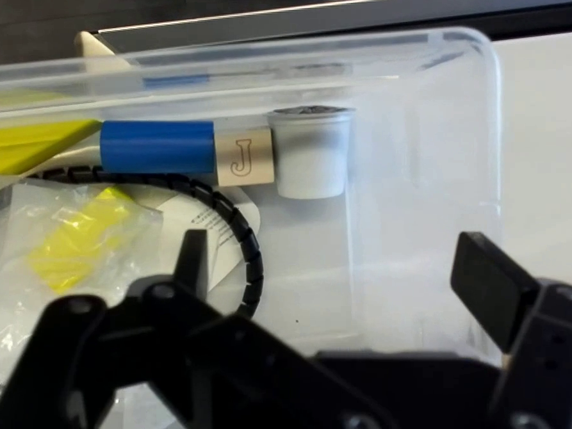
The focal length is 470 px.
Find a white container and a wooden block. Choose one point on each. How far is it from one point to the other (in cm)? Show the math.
White container: at (312, 157), depth ~ 27.0 cm
Wooden block: at (244, 157), depth ~ 26.2 cm
Offset across the image ~ 3.9 cm
Depth offset = 27.0 - 26.2 = 0.8 cm
Straight-line distance = sqrt(offset across the image**2 + depth offset**2) = sqrt(3.9**2 + 0.8**2) = 4.0 cm
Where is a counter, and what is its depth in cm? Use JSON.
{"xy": [571, 127], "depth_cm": 29.8}
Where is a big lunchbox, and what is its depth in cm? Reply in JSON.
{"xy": [424, 134], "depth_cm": 29.2}
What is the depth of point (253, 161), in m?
0.263
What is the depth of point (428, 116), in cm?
29.0
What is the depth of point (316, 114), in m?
0.262
